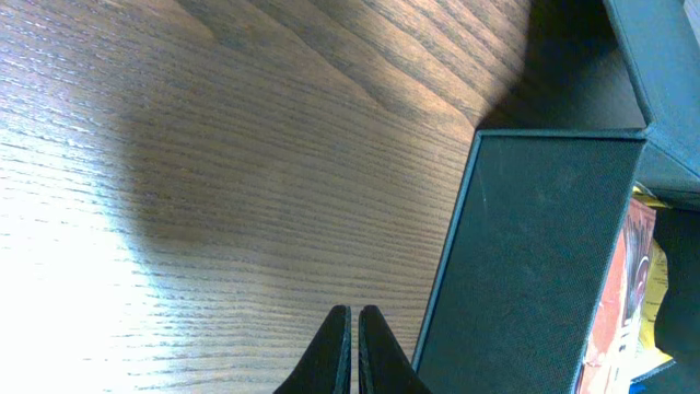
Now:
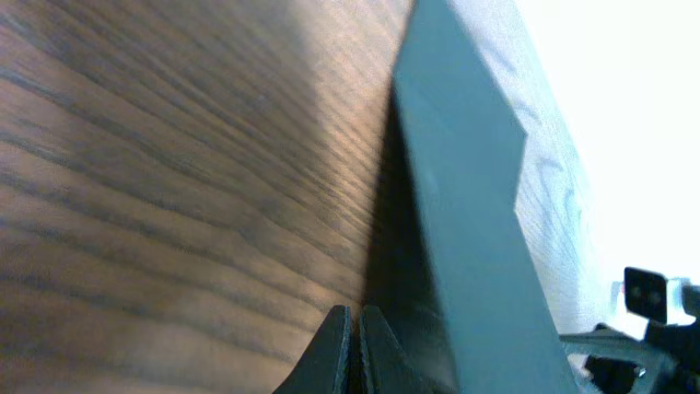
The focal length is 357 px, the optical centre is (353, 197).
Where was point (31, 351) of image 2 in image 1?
[345, 29]
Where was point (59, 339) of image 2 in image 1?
[355, 26]
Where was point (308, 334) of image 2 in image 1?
[486, 73]
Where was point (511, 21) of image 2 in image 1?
out of view
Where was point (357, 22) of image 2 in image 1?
out of view
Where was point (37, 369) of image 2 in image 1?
[348, 40]
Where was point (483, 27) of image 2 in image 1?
out of view
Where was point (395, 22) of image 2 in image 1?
out of view
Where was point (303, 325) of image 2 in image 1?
[482, 64]
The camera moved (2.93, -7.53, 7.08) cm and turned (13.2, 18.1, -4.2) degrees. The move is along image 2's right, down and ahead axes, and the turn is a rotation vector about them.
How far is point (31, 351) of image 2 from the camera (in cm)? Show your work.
In image 1: (345, 29)
Lens distortion: small
With the camera's turn undone = (345, 29) rotated by (-13.2, -18.1, 4.2) degrees = (242, 111)
Parallax in y = 111 − 351 = -240 px
Pixels from centre = 111 − 197 = -86 px
Depth = (focal length × move down − pixels from centre × move ahead) ÷ parallax = (357 × (-7.53) − (-86) × 7.08) ÷ (-240) = (-2688.21 − (-608.88)) ÷ (-240) = -2079.33 ÷ (-240) = 8.7 cm
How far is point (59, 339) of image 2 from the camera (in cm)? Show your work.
In image 1: (355, 26)
Lens distortion: small
With the camera's turn undone = (355, 26) rotated by (-13.2, -18.1, 4.2) degrees = (252, 111)
Parallax in y = 111 − 339 = -228 px
Pixels from centre = 111 − 197 = -86 px
Depth = (focal length × move down − pixels from centre × move ahead) ÷ parallax = (357 × (-7.53) − (-86) × 7.08) ÷ (-228) = (-2688.21 − (-608.88)) ÷ (-228) = -2079.33 ÷ (-228) = 9.1 cm
